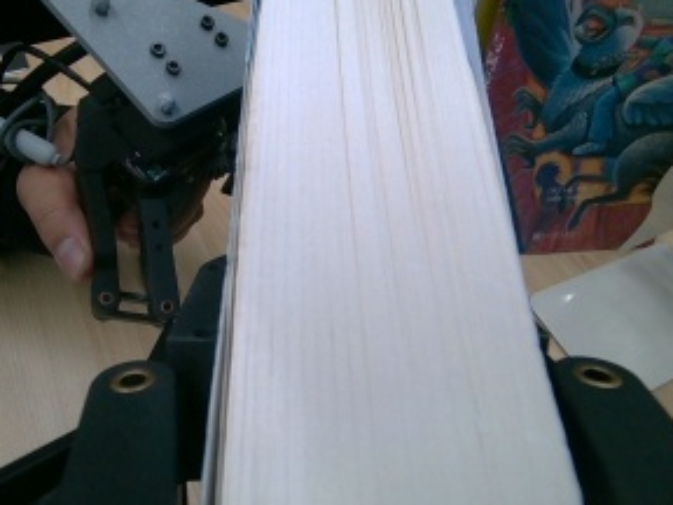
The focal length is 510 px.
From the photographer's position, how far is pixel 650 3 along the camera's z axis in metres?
0.273

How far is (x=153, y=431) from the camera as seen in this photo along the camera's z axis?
61 mm

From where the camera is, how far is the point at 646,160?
350mm

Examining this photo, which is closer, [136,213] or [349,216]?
[349,216]

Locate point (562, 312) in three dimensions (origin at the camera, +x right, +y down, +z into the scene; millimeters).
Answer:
(148, 40, 350)

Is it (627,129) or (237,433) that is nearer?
(237,433)

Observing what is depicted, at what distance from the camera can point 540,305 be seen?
35.1cm

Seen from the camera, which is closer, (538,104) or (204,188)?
(204,188)

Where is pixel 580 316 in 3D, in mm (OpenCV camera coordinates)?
(160, 43, 349)

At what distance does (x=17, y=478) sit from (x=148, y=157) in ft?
0.457

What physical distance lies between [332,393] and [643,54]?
31.3 cm

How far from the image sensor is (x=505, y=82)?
0.283m

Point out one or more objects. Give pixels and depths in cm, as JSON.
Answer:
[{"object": "white page block", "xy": [372, 185], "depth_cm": 8.4}]

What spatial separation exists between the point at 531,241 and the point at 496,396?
328mm

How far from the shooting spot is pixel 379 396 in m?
0.065

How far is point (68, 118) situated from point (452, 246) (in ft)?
0.693

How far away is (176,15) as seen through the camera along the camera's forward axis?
0.509 ft

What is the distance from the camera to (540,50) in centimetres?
27.7
